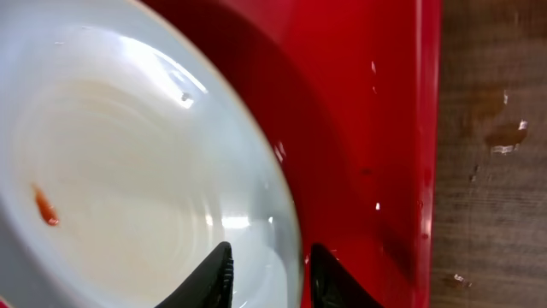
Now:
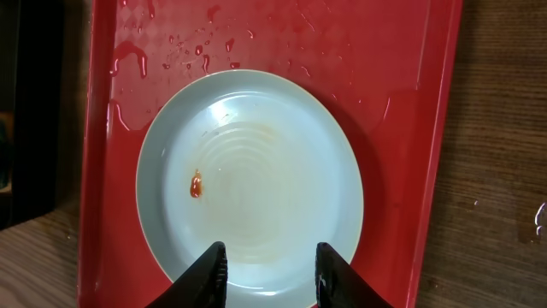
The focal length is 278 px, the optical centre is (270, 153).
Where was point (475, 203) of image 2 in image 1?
[522, 132]
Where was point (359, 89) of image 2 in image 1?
out of view
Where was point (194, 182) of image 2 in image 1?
[40, 204]
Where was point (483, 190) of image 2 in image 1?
[539, 102]
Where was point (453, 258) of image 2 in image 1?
[483, 239]
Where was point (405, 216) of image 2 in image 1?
[386, 188]
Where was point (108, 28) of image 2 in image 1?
out of view
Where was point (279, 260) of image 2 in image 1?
hidden
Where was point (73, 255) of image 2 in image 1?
out of view
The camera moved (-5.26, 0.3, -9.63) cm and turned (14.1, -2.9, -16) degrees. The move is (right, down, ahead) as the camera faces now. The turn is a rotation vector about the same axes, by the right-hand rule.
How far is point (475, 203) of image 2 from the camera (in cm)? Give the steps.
Match in image 1: (522, 132)
Lens distortion: small
Corrected for the turn = (522, 132) rotated by (-14.1, 2.9, 16) degrees = (547, 281)
Disparity in y = 281 - 203 = 78 px
Pixels from centre = 281 - 153 = 128 px
Depth = (focal length * move down - pixels from centre * move ahead) / disparity = (278 * 0.3 - 128 * (-9.63)) / 78 = (83.4 - (-1232.64)) / 78 = 1316.04 / 78 = 16.9 cm
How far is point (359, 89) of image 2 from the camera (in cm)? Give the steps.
Match in image 1: out of view, so can't triangulate
Depth ~ 19.0 cm
